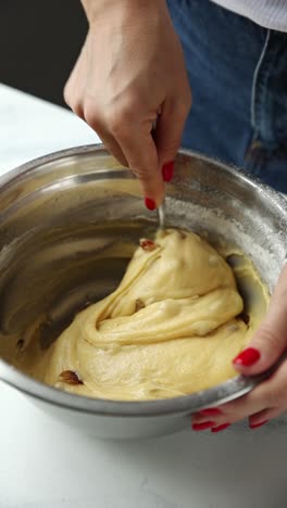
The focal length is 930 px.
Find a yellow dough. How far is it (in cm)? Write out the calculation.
Position in the image: (158, 327)
Edge pixels: (49, 383), (256, 272)
Size in pixels = sqrt((256 - 49)^2 + (383 - 272)^2) = 235 px
Real size: about 17.5 cm
Depth = focal length * real size / size in pixels = 930 * 17.5 / 235 = 69.3 cm
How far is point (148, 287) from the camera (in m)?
0.72
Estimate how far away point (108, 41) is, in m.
0.64
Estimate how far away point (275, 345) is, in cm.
57.6
